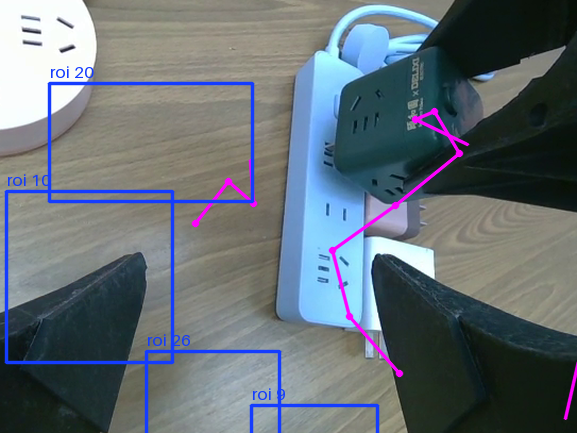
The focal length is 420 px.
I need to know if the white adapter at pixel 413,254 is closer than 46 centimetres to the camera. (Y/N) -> Y.
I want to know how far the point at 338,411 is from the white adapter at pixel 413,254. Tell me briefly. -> Close to 10.5 centimetres.
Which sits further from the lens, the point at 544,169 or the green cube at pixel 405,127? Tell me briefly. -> It would be the green cube at pixel 405,127.
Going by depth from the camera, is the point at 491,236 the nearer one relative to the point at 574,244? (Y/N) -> Y.
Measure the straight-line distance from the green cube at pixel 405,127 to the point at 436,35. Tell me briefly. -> My estimate is 5.3 centimetres.
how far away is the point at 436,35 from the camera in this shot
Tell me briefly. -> It's about 20.2 centimetres away.
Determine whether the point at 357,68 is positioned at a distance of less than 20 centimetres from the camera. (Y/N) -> N.
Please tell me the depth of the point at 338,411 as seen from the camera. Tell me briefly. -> Roughly 24.6 centimetres.
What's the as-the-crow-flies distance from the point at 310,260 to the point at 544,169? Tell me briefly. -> About 11.7 centimetres, straight-line.
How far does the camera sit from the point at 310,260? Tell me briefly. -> The depth is 22.8 centimetres.
